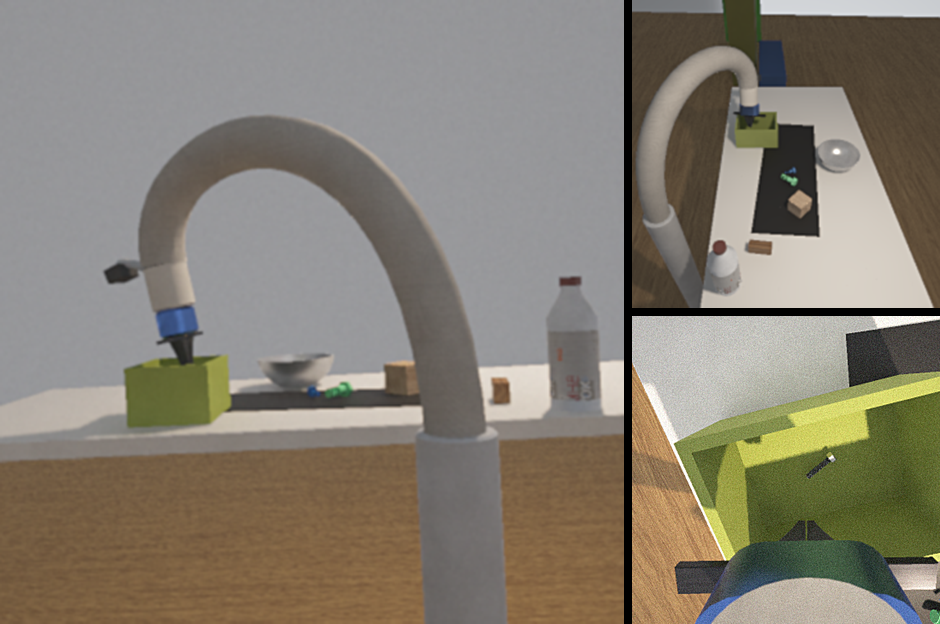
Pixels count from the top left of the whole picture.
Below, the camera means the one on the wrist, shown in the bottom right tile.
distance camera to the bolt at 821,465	217 mm
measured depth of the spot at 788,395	208 mm
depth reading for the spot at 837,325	187 mm
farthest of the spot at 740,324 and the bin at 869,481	the bin at 869,481
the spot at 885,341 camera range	188 mm
